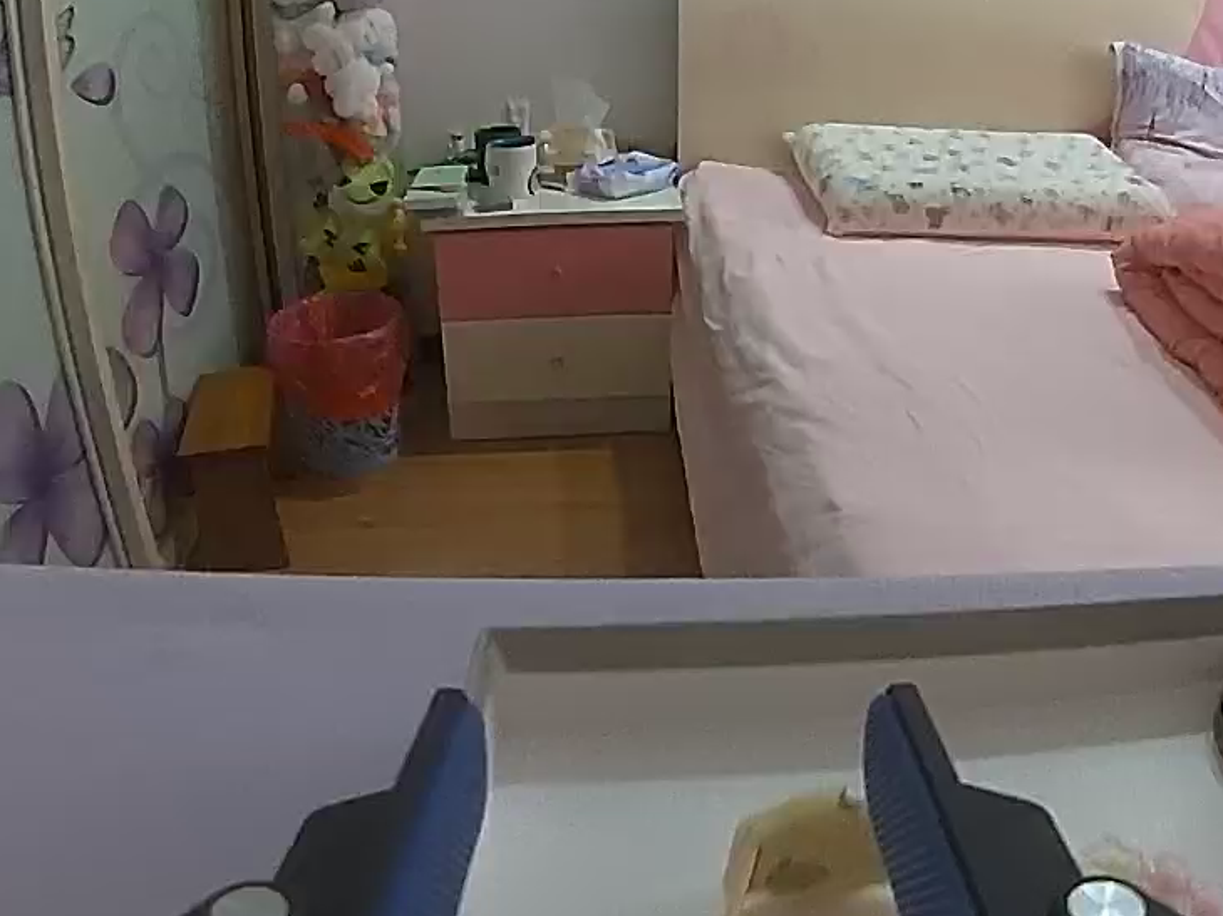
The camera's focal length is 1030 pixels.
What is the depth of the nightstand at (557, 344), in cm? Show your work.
True size ≈ 46.2 cm
Endpoints: (552, 189), (561, 434)
Apparent size = √((561 − 552)² + (434 − 189)²) = 245 px
Depth = focal length × true size ÷ apparent size = 1030 × 46.2 ÷ 245 = 194.2 cm
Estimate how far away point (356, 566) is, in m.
1.602
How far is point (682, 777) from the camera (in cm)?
26.1
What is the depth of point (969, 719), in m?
0.274
